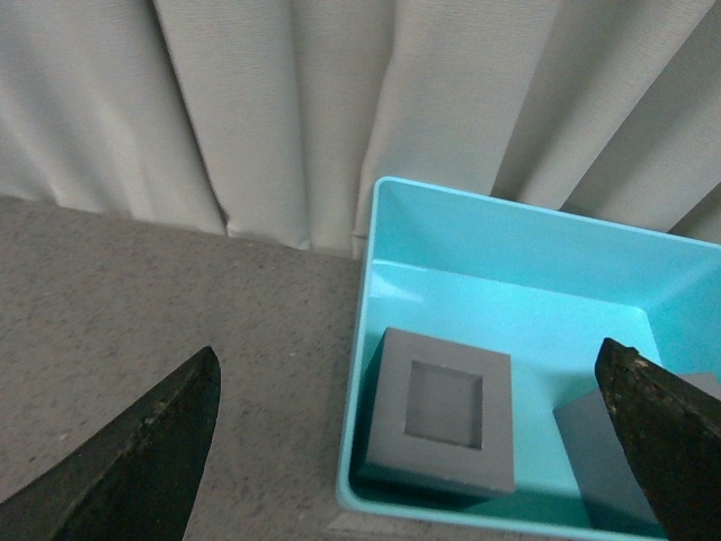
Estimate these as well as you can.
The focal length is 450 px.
Prompt: Range to point [49, 391]? [centimetres] Format: JSON
Response: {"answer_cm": 32.6}

Prompt: what's the real distance point [655, 470] to point [392, 397]
[centimetres] Format: JSON
Response: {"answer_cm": 20.4}

Prompt: Depth of point [655, 470] from the viewer? [centimetres] Format: JSON
Response: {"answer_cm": 8.3}

Prompt: What's nearer the camera in this picture, point [404, 108] or point [119, 499]? Format: JSON
Response: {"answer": "point [119, 499]"}

Prompt: whether point [174, 448] is farther from the viewer than point [465, 79]
Format: JSON
Response: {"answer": false}

Prompt: How far does the camera sit from point [392, 397]? [centimetres] Format: JSON
Response: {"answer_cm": 28.0}

